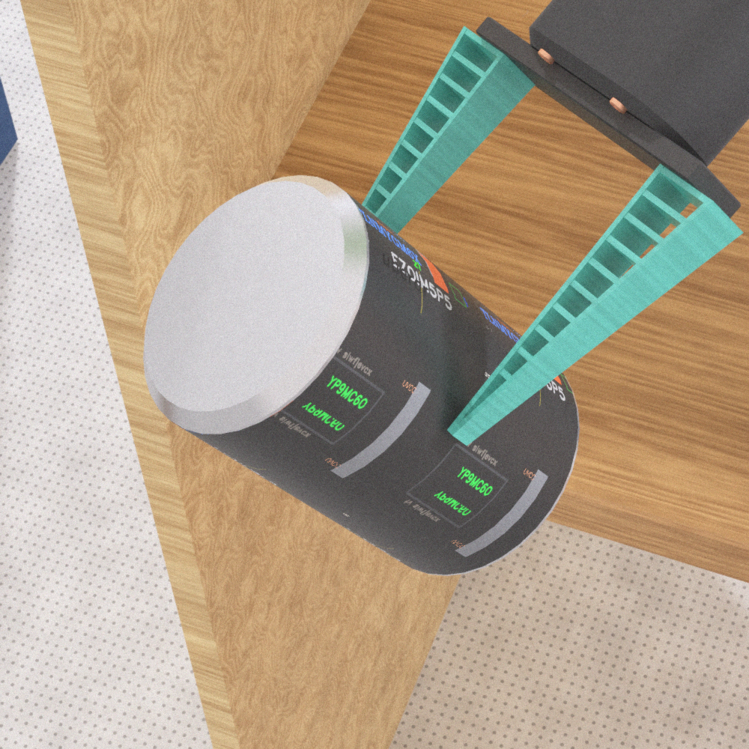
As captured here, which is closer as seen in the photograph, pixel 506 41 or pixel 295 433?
pixel 295 433

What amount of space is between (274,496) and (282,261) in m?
0.608

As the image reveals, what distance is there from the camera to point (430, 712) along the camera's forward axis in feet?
5.437

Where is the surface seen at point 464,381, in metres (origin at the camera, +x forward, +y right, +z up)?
(0.488, 0.024, -0.002)

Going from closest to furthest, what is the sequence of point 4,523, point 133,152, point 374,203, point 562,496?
point 374,203 → point 133,152 → point 562,496 → point 4,523

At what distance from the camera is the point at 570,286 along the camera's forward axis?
479 millimetres

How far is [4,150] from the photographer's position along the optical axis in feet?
6.728

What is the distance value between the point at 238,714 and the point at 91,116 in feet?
1.738

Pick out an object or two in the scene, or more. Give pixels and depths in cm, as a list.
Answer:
- can (353, 377): 46.0 cm

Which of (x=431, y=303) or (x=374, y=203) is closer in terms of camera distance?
(x=431, y=303)

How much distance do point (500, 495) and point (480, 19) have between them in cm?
50.8

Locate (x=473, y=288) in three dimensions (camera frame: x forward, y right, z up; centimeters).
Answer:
(86.6, 4.6, 4.0)

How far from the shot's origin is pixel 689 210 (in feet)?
2.915

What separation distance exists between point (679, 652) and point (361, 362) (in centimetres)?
127.9

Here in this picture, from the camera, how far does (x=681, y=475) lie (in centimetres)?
80.3

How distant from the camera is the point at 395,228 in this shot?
0.541 m

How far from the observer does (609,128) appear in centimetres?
49.2

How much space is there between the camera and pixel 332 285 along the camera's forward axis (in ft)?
1.502
